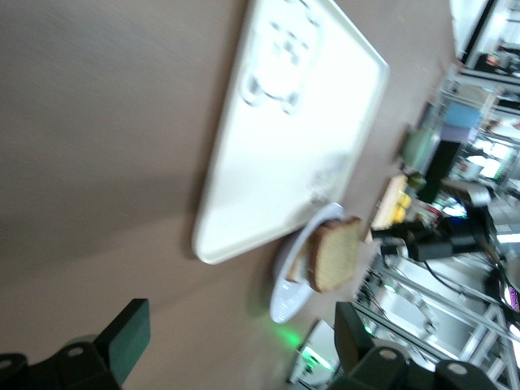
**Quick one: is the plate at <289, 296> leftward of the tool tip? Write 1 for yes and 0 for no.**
0

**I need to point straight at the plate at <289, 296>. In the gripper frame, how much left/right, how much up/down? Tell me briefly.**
It's 57 millimeters to the right and 140 millimeters down.

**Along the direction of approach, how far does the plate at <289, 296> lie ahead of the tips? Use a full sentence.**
Depth-wise, along the approach, the plate at <289, 296> lies in front of the fingers by 370 millimeters.

